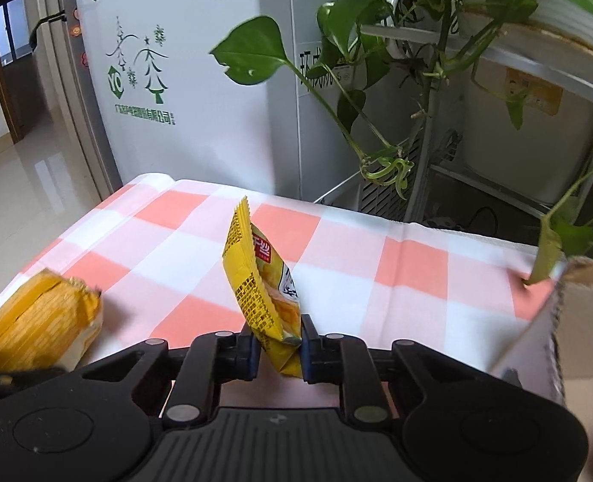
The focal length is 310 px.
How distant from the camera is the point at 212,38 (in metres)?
0.229

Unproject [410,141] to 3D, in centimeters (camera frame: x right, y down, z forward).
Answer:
(18.8, -16.4, 48.3)

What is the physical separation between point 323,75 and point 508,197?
31.2 centimetres

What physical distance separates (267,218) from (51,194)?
1166mm

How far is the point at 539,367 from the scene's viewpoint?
92 mm

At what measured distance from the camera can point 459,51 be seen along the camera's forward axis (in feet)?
0.478

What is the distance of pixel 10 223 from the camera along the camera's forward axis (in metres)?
0.825

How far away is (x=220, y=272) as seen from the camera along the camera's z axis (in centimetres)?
21.6

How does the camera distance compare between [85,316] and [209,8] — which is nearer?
[85,316]

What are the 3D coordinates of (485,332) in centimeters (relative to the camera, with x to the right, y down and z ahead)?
(12.2, 5.7, 17.3)

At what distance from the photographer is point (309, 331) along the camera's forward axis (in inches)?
4.24

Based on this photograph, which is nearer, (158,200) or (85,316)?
(85,316)

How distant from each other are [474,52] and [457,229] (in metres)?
0.531

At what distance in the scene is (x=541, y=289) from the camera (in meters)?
0.197

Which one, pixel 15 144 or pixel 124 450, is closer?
pixel 124 450

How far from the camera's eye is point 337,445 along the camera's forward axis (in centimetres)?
4.8

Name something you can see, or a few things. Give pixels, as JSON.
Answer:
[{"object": "cardboard box", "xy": [578, 318]}, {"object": "small yellow packet", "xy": [261, 280]}]

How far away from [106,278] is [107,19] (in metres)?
0.399
